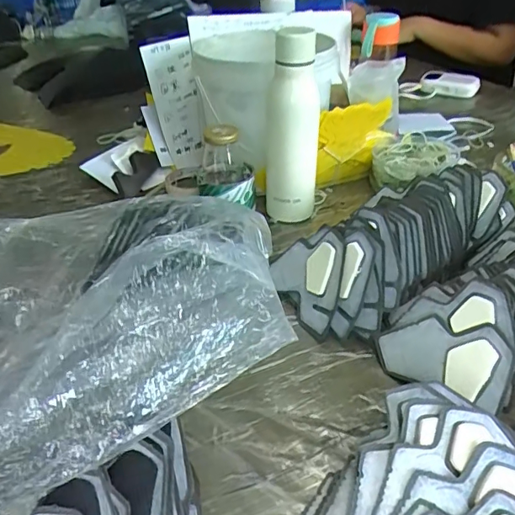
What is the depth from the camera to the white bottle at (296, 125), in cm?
65.9
